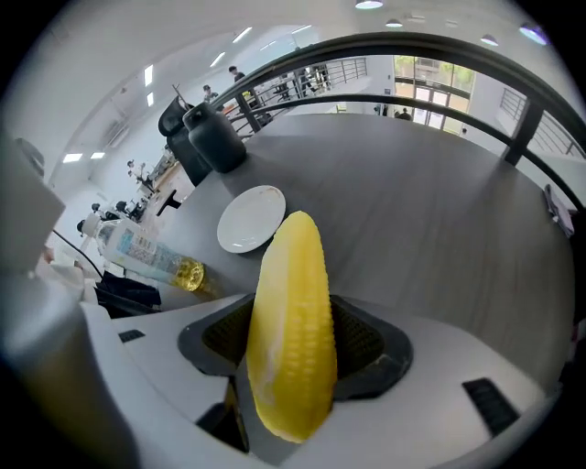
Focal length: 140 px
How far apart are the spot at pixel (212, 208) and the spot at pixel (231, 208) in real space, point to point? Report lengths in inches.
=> roughly 3.6 inches
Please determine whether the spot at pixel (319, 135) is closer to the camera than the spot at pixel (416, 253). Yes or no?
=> no
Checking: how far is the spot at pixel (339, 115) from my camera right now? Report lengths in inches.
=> roughly 14.1 inches
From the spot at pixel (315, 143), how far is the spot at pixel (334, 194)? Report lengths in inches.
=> roughly 7.4 inches
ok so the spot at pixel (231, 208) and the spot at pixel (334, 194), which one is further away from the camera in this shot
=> the spot at pixel (231, 208)
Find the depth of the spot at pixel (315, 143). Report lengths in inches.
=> roughly 12.3 inches
